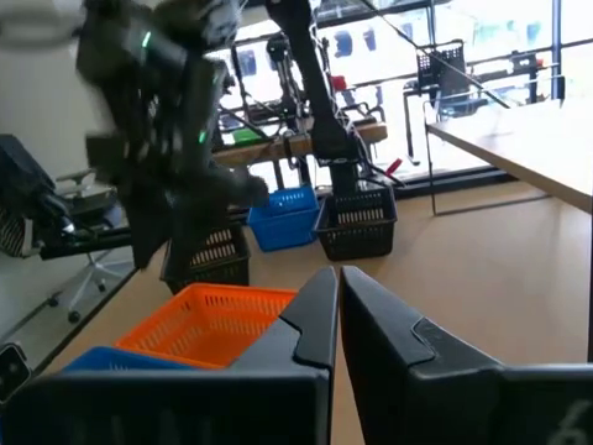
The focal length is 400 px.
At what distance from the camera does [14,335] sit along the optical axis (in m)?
2.55

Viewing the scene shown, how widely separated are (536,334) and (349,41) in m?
2.98

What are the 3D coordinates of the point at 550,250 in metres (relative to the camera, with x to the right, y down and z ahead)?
(0.311, 0.034, 0.479)

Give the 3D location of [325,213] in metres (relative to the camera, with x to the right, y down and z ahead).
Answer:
(0.048, -0.015, 0.661)

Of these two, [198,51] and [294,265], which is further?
[294,265]

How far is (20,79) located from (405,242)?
11.977 ft

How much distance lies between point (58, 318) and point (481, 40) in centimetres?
362.2

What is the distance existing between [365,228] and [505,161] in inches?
9.32

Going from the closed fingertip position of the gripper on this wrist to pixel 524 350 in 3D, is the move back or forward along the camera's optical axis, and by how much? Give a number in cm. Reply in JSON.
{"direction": "forward", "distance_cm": 22.2}

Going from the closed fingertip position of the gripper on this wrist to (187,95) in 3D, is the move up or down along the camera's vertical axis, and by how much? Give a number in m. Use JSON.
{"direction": "up", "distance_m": 0.133}

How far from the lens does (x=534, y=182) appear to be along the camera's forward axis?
0.30m

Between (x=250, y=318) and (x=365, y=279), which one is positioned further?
(x=250, y=318)

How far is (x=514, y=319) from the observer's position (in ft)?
1.22

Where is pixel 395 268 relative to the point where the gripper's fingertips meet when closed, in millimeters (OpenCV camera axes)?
(115, 41, 408)

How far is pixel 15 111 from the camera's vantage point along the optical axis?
323.3cm

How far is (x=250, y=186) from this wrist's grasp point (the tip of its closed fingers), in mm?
259

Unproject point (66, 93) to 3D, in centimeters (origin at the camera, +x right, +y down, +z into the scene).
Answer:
(-183.8, -103.2, 324.2)

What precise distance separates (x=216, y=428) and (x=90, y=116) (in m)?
3.80

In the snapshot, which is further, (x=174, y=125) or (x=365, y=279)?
(x=174, y=125)

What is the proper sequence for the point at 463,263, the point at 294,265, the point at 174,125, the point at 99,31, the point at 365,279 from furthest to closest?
the point at 294,265 → the point at 463,263 → the point at 174,125 → the point at 99,31 → the point at 365,279

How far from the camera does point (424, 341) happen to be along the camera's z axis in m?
0.07

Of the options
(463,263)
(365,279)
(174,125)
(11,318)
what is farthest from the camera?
(11,318)

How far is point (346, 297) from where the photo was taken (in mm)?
90

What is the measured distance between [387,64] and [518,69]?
1.05m

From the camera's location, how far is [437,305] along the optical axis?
41.9cm

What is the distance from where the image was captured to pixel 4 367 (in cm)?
40.5

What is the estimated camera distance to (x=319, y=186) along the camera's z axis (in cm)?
82.5
